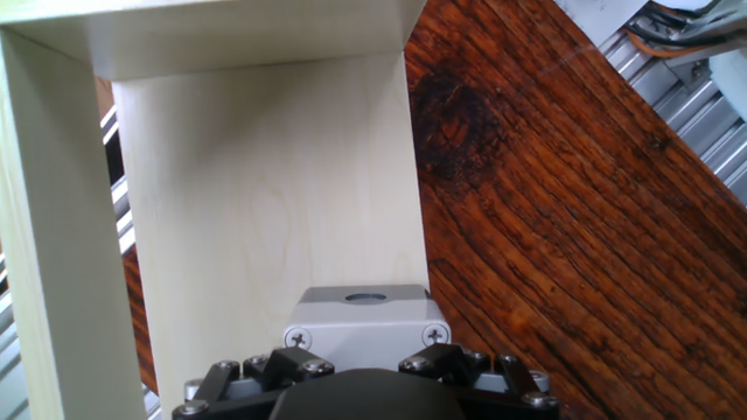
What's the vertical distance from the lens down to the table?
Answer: 57.3 cm
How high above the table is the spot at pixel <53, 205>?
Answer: 36.2 cm
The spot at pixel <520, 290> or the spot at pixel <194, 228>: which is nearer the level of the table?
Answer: the spot at pixel <520, 290>
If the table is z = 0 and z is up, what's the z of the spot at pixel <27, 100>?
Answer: 36.9 cm
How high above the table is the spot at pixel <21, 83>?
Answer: 37.2 cm
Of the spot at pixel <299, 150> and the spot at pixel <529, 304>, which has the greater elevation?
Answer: the spot at pixel <299, 150>
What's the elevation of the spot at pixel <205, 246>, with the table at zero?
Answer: 26.0 cm
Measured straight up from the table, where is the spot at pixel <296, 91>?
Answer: 26.1 cm
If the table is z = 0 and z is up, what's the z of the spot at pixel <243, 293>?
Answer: 26.1 cm
